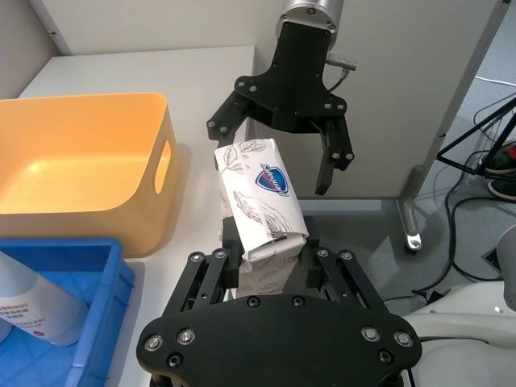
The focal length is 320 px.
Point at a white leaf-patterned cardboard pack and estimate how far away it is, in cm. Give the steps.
Location: (256, 189)
Opposite edges: (236, 220), (300, 212)
Span in pixels = √((300 - 236)² + (220 - 212)²) = 64 px
Physical span ≈ 3.4 cm
Distance = focal length × physical span / span in pixels = 320 × 3.4 / 64 = 17.0 cm
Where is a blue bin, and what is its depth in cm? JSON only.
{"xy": [89, 266], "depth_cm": 38.6}
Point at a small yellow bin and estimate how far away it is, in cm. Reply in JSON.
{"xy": [90, 161], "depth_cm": 49.2}
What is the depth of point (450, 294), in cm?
71.8
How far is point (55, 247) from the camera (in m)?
0.35
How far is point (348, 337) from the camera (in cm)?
10.1
